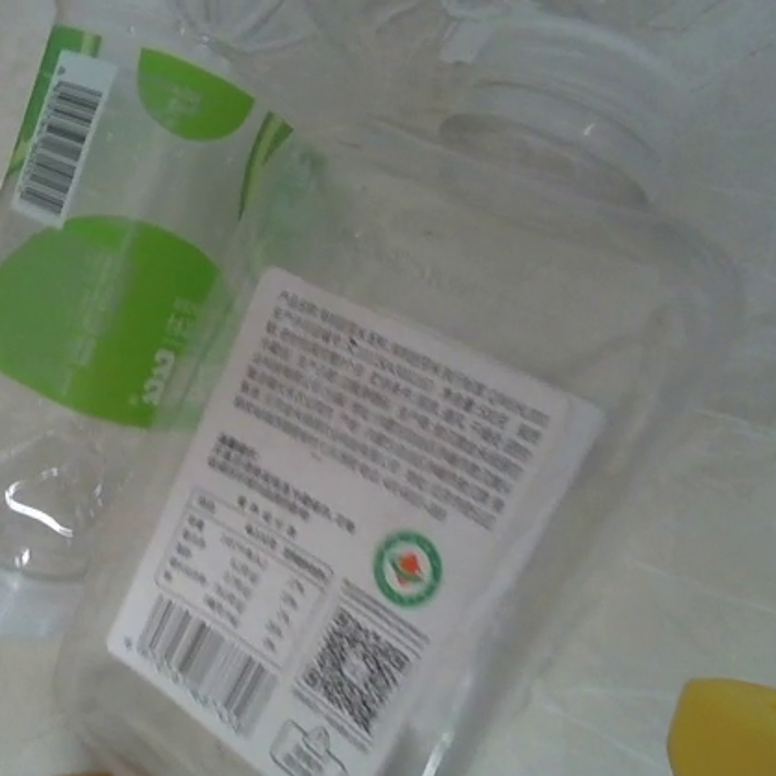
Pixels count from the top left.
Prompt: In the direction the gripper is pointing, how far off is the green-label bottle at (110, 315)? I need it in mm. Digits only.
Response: 76

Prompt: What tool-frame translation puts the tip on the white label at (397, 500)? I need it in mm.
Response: 16 right / 10 up / 39 forward

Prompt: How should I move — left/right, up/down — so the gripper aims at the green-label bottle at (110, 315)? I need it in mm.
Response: 39 left / 31 up

